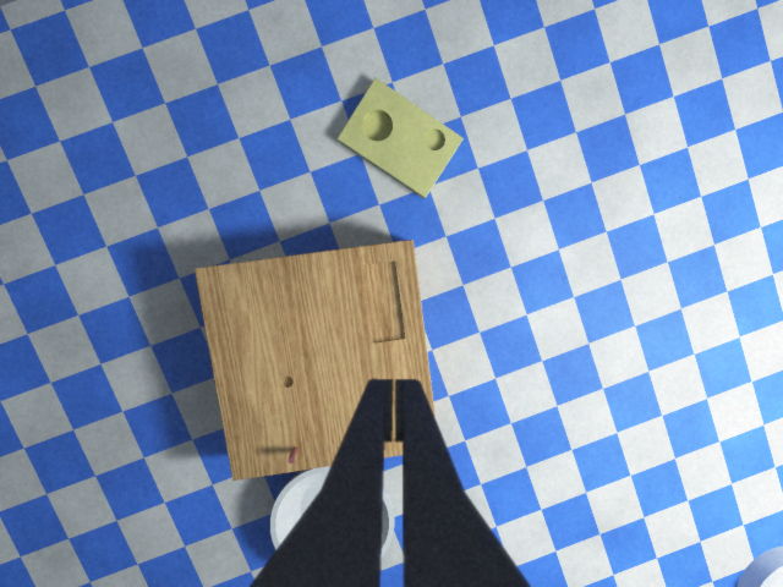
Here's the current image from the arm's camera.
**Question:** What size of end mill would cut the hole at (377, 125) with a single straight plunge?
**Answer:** 0.9 inches

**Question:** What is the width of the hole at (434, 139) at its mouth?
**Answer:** 0.6 inches

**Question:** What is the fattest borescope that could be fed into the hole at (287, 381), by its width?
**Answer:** 0.3 inches

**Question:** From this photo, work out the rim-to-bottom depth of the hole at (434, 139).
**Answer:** 0.2 inches

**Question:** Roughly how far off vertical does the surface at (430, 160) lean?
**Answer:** 90 deg

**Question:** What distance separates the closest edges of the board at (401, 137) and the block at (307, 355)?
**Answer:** 1.3 inches

